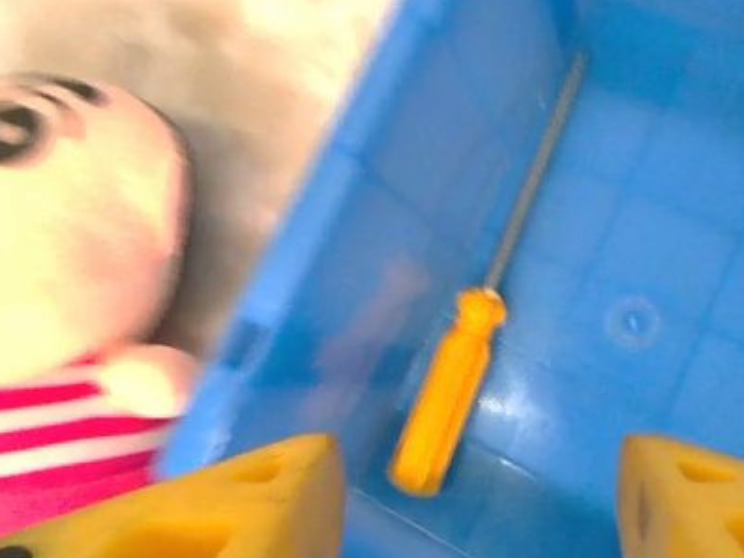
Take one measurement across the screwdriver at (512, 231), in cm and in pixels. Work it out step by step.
Real size: about 16.5 cm
Edge pixels: (408, 493), (583, 55)
Apparent size = sqrt((583 - 408)^2 + (493 - 55)^2) = 472 px
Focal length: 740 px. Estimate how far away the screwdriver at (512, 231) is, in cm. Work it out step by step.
Distance from the camera = focal length * real size / apparent size = 740 * 16.5 / 472 = 25.9 cm
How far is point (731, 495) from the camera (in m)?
0.073
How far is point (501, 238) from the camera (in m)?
0.266
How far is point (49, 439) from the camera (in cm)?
21.7
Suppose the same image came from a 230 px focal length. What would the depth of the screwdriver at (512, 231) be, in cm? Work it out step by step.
Distance from the camera = focal length * real size / apparent size = 230 * 16.5 / 472 = 8.0 cm
